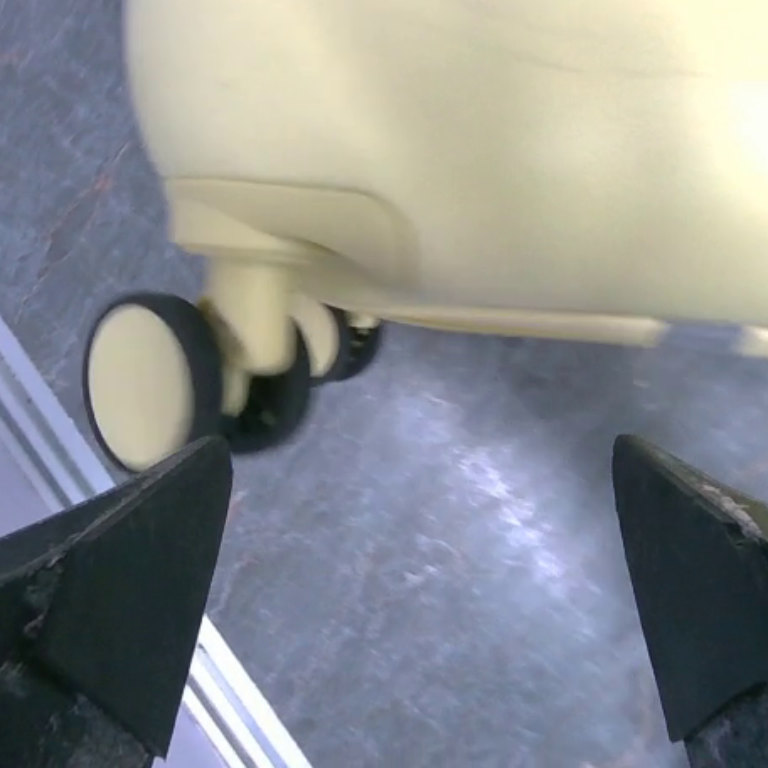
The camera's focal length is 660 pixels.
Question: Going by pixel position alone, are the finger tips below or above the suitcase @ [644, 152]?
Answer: Below

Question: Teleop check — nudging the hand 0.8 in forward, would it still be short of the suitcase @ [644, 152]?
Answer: Yes

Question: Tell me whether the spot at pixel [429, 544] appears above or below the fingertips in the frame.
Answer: Below

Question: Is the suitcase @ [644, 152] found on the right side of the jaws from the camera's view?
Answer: Yes

